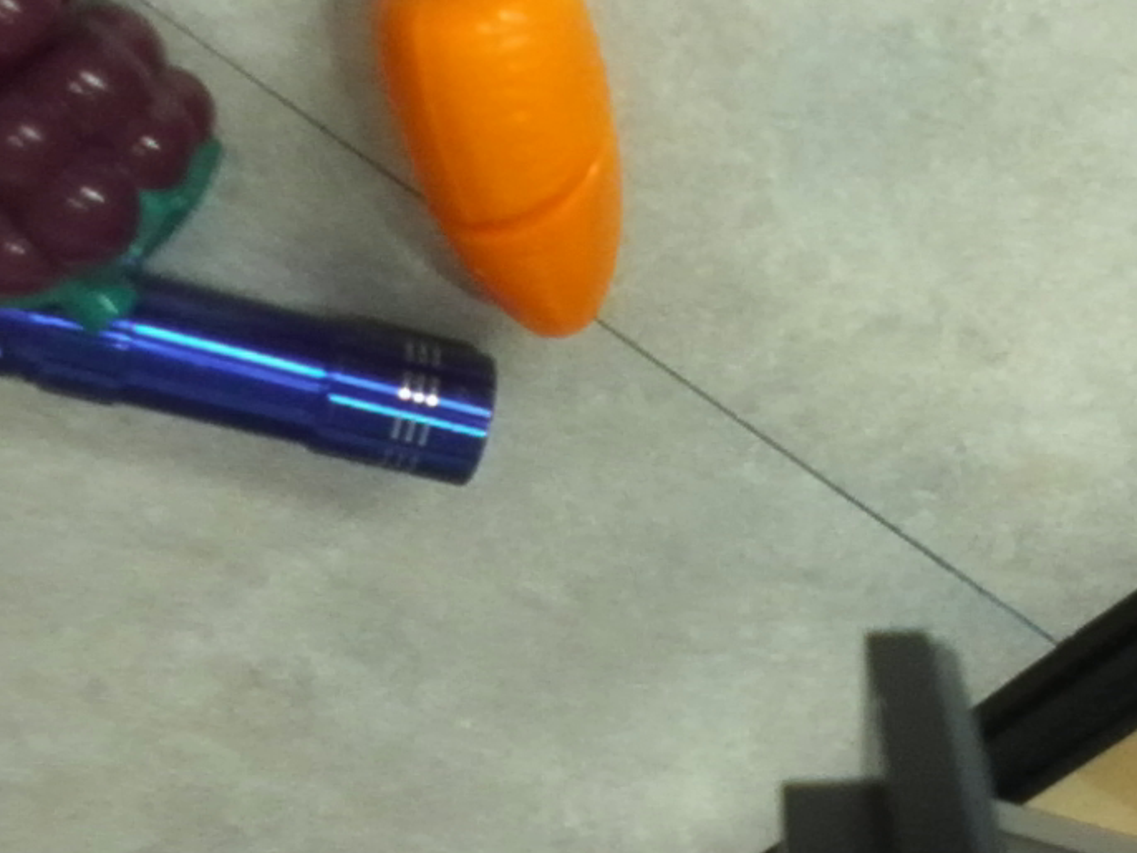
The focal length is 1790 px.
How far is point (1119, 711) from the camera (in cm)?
42.0
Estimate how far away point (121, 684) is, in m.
0.390
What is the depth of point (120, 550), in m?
0.362
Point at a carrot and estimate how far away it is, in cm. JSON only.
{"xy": [493, 68], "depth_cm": 26.6}
